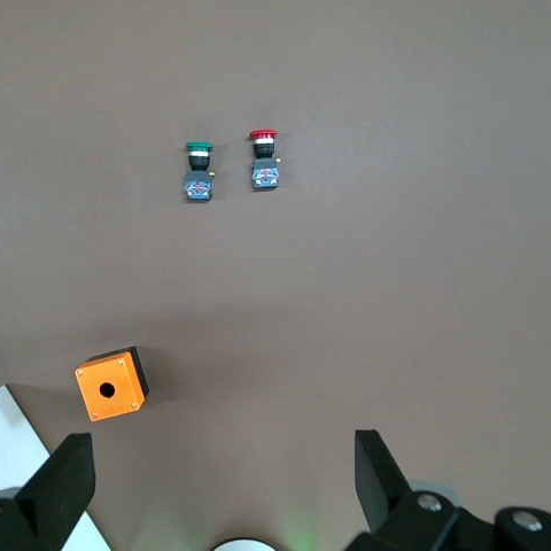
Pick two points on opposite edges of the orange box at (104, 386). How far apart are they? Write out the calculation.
True span ≈ 8.7 cm
Opposite edges: (81, 393), (143, 375)
Span in the image = √((143 - 81)² + (393 - 375)²) = 65 px
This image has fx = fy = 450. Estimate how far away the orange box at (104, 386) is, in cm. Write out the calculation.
Depth = focal length · true span / span in the image = 450 · 8.7 / 65 = 60.2 cm
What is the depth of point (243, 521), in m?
0.709
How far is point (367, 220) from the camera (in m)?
0.649
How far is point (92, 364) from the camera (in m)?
0.621
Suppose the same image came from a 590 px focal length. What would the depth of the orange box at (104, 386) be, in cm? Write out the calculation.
Depth = focal length · true span / span in the image = 590 · 8.7 / 65 = 79.0 cm
